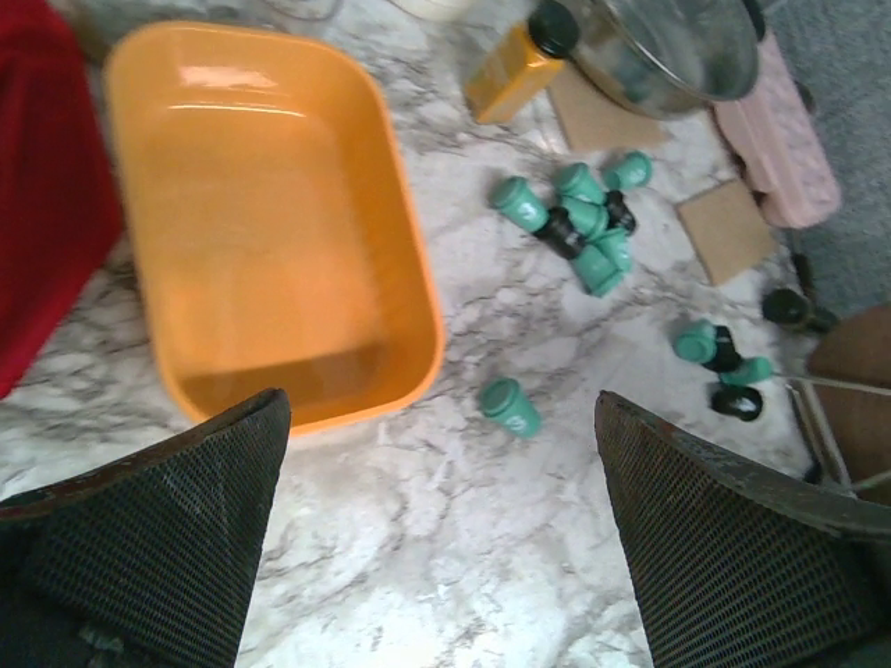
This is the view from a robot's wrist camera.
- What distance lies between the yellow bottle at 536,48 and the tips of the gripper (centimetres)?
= 36.6
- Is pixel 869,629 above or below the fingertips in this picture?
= below
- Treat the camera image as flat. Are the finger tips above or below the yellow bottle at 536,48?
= below
